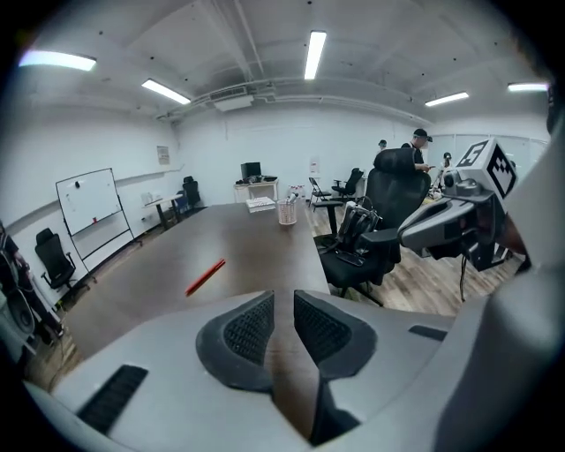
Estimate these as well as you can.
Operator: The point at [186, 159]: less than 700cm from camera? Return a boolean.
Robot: true
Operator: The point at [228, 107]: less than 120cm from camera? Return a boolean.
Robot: false
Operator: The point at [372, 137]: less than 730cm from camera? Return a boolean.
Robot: true
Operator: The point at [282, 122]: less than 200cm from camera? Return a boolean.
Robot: false
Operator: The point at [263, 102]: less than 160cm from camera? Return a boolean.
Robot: false
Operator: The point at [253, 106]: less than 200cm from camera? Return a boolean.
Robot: false
